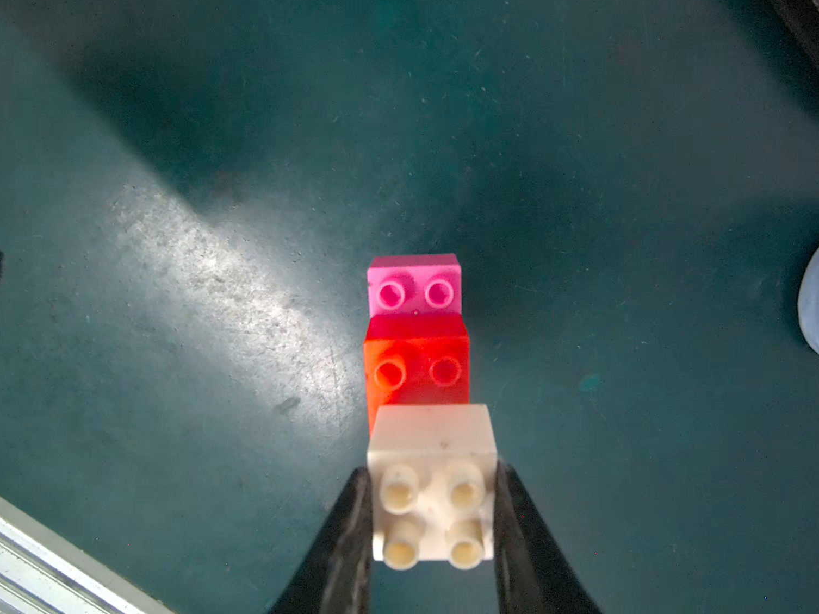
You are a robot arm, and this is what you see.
Confirm or deny: the cream lego brick at (431, 449) is wider than 6 centimetres.
Answer:
nope
Calculate the distance from the pink brick at (413, 284) to the cream lego brick at (431, 449).
Answer:
roughly 5.0 centimetres
